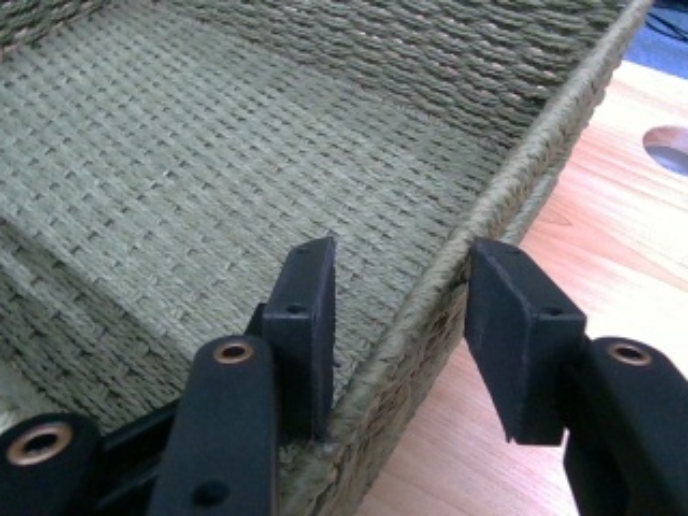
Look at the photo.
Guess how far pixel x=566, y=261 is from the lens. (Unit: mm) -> 237 mm
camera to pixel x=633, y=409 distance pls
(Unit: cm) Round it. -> 6 cm
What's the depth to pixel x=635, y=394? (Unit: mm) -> 60 mm
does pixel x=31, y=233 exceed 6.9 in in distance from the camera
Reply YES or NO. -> YES
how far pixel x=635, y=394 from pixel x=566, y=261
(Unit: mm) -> 194 mm
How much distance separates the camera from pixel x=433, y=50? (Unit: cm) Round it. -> 26 cm
